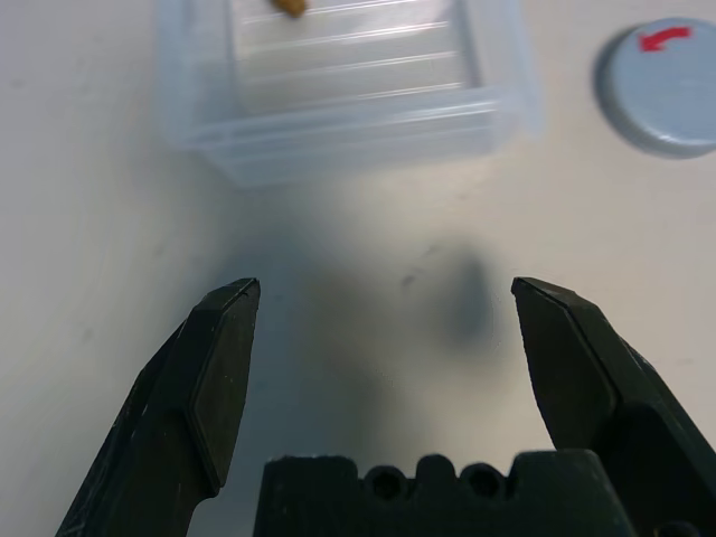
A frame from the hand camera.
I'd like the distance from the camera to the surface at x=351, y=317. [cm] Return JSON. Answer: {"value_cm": 15.8}
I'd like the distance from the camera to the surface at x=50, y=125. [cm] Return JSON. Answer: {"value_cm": 18.6}
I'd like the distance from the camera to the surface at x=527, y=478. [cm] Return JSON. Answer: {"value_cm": 6.1}
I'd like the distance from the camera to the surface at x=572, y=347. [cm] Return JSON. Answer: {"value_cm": 9.4}
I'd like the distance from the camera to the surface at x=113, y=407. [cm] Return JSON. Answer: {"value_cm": 15.5}
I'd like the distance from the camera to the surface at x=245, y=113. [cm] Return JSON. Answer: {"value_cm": 18.0}
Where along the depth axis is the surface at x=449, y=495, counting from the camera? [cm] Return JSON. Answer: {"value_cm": 6.0}
